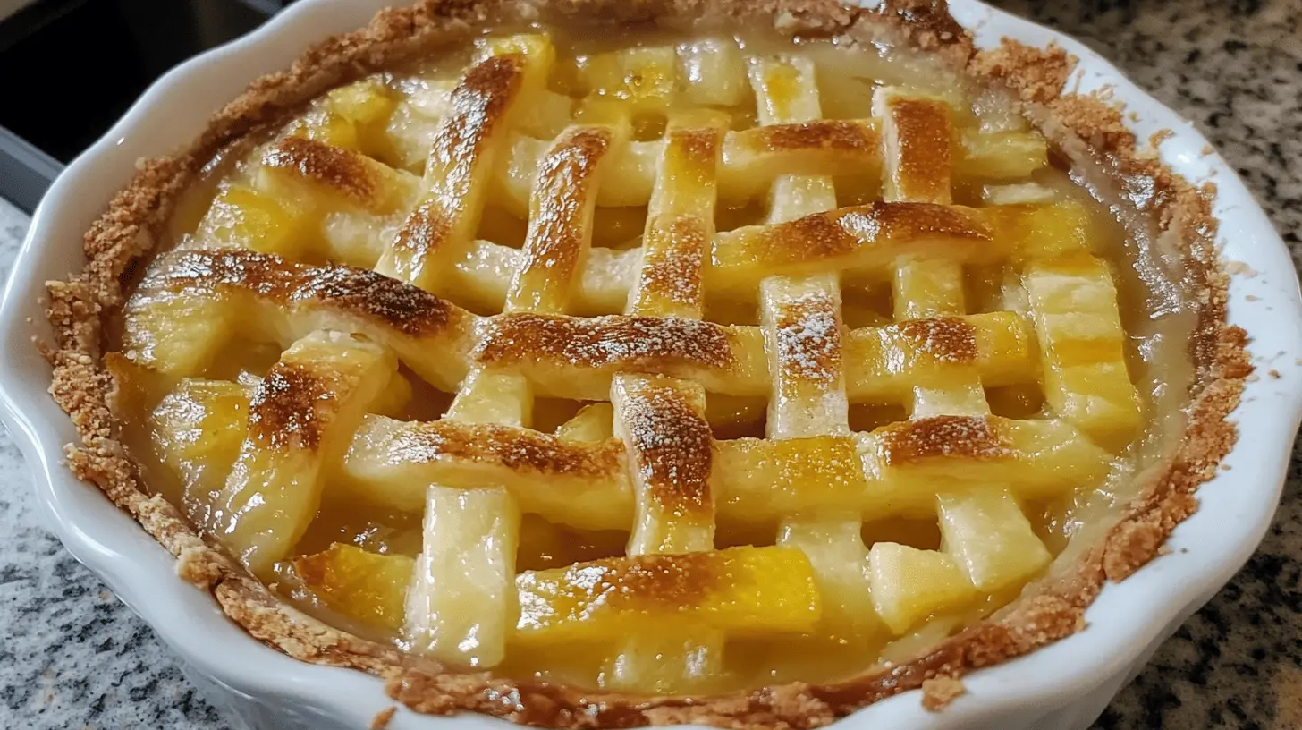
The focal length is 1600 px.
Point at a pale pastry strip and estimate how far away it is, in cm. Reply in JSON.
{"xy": [736, 464], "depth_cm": 30.1}
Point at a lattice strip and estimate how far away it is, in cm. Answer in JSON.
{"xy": [810, 360], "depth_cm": 31.4}
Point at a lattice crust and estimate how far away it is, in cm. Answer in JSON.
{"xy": [631, 355], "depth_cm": 31.2}
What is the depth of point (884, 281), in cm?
34.4
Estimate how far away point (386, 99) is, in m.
0.38
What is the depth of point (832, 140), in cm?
35.5
